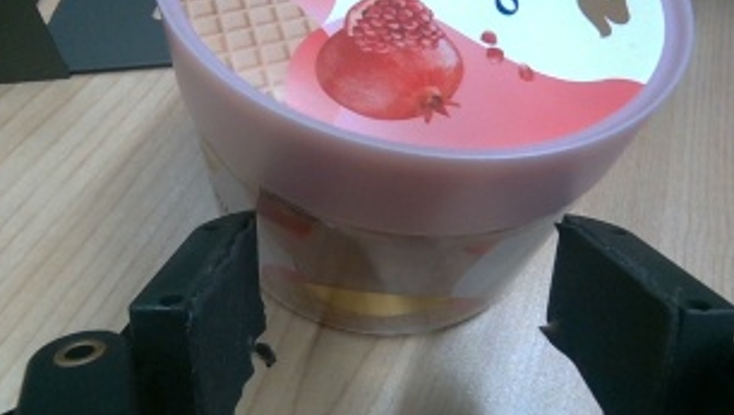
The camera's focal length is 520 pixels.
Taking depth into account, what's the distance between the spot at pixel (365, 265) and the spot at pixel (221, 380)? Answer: About 36 mm apart.
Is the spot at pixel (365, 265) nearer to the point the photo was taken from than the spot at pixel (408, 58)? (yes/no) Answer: no
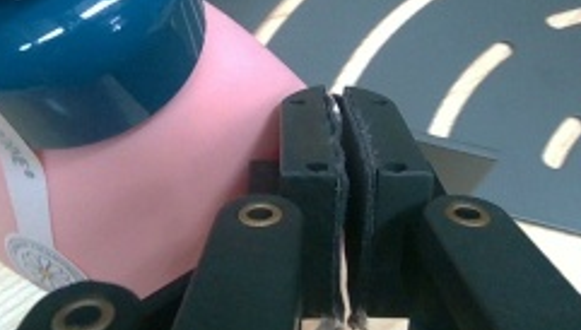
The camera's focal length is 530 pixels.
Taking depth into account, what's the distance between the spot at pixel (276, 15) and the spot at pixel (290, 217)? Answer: About 162 mm apart.
